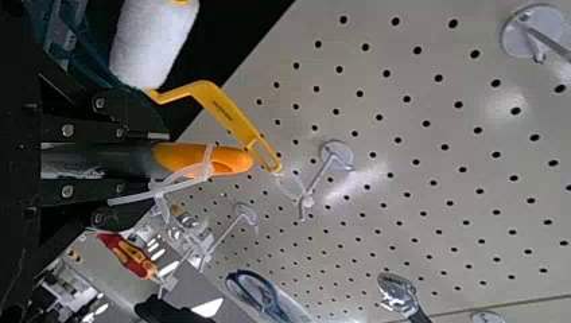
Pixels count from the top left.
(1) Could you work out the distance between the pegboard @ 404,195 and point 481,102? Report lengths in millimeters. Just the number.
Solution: 116
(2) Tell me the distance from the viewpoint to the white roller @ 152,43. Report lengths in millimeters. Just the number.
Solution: 193
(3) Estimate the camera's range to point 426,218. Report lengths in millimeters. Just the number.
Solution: 312
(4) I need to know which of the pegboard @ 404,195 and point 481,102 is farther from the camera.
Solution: pegboard @ 404,195
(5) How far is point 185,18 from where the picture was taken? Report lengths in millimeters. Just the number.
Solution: 188
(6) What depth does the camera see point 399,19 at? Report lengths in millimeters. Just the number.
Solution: 229
